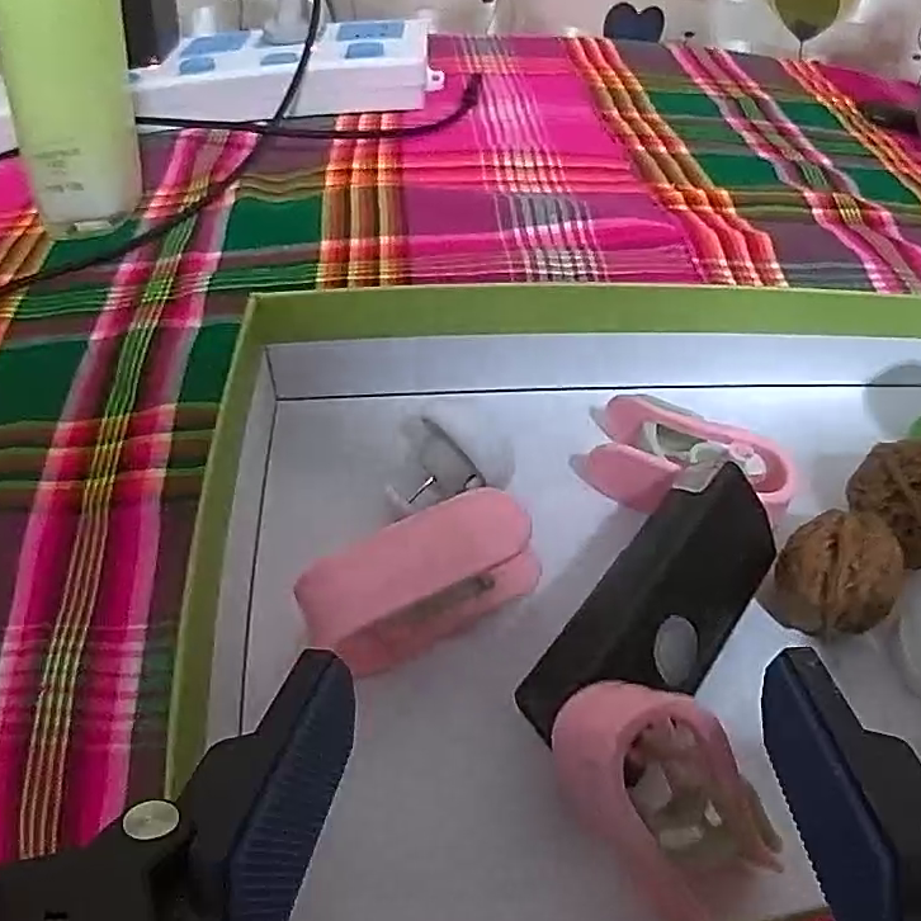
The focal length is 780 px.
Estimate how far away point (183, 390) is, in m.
0.199
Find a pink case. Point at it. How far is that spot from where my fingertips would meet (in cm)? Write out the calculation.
Where the fingertips would meet: at (555, 667), depth ≈ 13.1 cm
Pink case: at (454, 561), depth ≈ 14.4 cm
Ahead = object depth - fingertip depth = 14.4 - 13.1 = 1.3 cm
Right of the fingertips ≈ -1.9 cm
Down from the fingertips ≈ -1.7 cm
Total distance = √(ahead² + right² + down²) = √(1.3² + (-1.9)² + (-1.7)²) = 2.9 cm
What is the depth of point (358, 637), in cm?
14.0
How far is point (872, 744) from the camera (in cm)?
8.7
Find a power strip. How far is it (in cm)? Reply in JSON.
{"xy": [363, 62], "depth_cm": 31.6}
